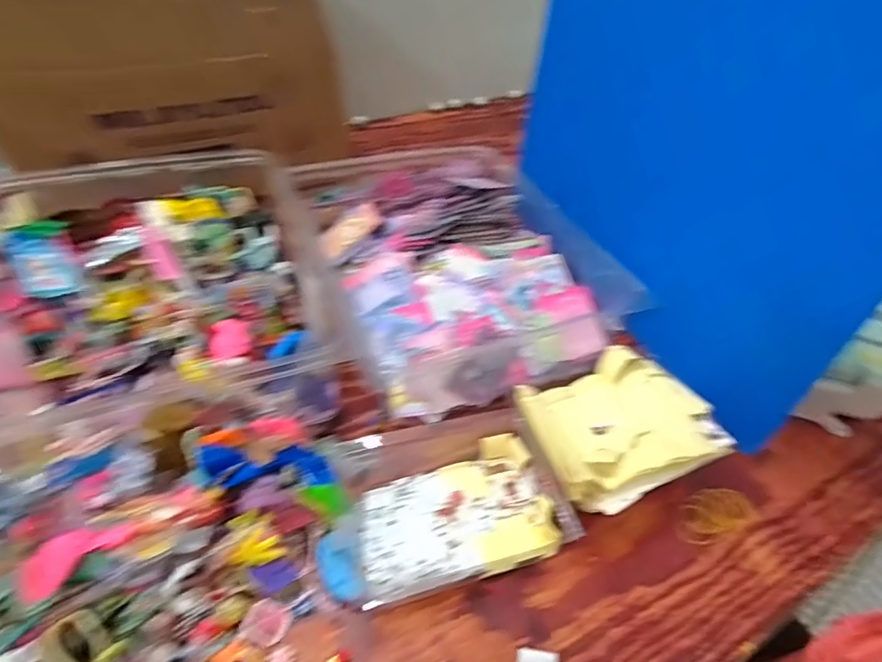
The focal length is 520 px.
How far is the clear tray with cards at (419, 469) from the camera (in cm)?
52.2
